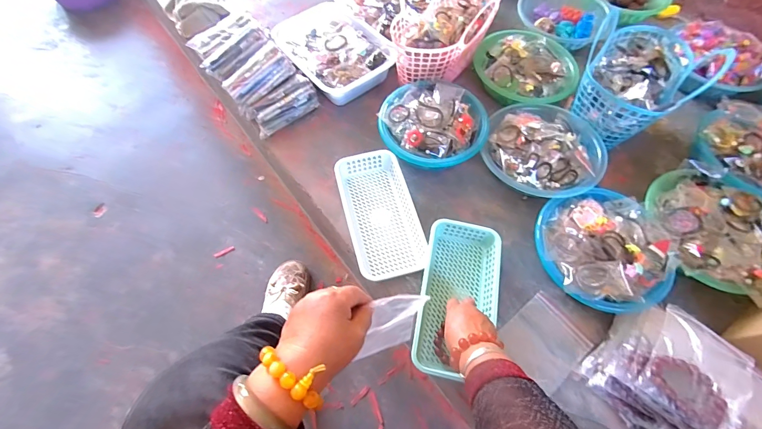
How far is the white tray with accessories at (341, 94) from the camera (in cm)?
86.8
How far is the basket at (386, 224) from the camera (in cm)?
69.0
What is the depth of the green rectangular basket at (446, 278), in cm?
61.2
